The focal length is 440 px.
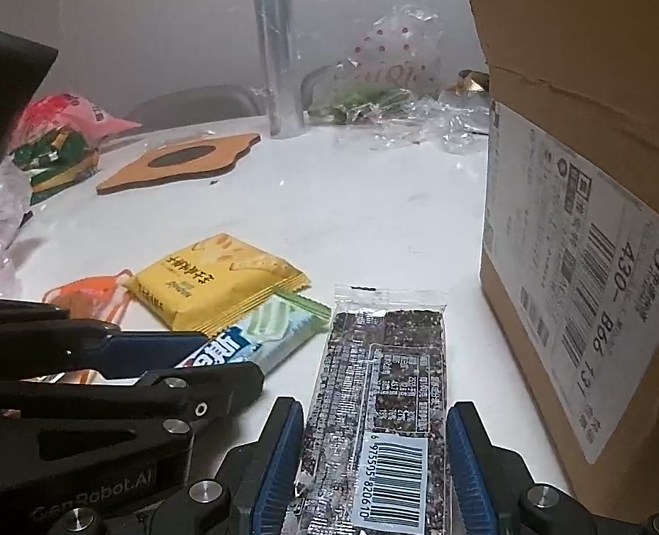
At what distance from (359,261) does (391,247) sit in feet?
0.084

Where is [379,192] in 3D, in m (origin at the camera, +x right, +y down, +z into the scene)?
(0.042, -0.064, 0.369)

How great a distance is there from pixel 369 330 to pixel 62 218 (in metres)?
0.430

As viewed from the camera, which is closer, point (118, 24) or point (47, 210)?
point (47, 210)

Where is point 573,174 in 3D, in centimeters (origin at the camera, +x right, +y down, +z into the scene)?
(6.6, -2.7, 10.4)

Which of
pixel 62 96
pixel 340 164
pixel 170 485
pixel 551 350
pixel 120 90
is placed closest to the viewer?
pixel 170 485

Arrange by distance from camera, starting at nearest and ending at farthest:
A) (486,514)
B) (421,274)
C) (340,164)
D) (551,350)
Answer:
(486,514) → (551,350) → (421,274) → (340,164)

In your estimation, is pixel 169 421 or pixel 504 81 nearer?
pixel 169 421

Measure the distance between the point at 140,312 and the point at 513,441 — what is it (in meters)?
0.208

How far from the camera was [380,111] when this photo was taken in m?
0.549

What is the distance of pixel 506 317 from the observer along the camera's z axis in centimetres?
18.0

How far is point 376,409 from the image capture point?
127 mm

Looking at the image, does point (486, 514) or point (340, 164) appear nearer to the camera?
point (486, 514)

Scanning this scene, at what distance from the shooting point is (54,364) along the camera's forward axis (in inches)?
5.37

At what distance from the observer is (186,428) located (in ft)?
0.340

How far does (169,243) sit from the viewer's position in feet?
1.061

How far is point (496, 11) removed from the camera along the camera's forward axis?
130mm

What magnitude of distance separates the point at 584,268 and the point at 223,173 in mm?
431

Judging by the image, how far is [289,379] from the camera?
0.182 metres

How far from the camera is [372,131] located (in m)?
0.567

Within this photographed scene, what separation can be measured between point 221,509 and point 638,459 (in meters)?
0.096

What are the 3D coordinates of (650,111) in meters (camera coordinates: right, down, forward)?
(0.060, -0.032, 0.063)

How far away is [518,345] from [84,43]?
1.559 meters
